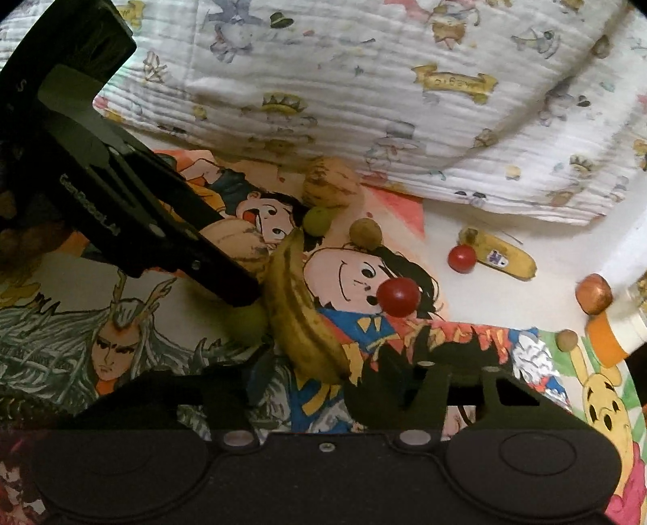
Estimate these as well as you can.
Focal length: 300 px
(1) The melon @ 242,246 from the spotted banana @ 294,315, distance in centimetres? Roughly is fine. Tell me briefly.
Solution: Roughly 5 cm in a straight line.
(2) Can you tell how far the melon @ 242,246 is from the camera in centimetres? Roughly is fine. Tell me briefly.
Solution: About 16 cm from the camera.
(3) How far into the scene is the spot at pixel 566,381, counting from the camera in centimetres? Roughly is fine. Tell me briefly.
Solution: Around 24 cm.
